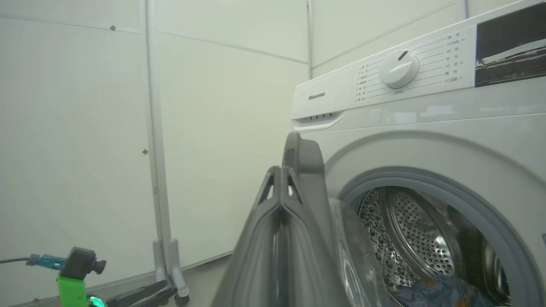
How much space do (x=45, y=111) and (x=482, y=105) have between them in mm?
1053

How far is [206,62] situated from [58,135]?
56.9 centimetres

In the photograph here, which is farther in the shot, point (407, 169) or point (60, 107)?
point (60, 107)

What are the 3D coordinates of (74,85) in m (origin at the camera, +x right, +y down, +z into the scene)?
(-0.641, -0.217, 0.663)

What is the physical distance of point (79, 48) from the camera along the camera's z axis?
658 mm

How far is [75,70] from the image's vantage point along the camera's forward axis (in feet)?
2.167

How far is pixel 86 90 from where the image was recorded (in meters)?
0.680

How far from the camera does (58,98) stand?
2.129 feet

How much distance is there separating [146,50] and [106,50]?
122 mm

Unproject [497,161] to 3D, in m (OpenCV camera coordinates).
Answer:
(0.264, 0.011, 0.234)

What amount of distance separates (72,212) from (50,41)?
557mm

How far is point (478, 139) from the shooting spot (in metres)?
0.251

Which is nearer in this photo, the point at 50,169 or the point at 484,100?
the point at 484,100

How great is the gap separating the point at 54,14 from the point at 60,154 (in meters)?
0.447

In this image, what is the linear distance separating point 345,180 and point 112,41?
86.3 cm

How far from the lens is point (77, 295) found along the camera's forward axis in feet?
0.816

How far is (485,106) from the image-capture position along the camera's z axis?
0.798 feet

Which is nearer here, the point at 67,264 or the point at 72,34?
the point at 67,264

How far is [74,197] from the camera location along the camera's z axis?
0.686 metres

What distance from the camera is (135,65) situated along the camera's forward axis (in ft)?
2.439

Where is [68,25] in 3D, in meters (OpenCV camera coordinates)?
(-0.650, -0.408, 0.639)
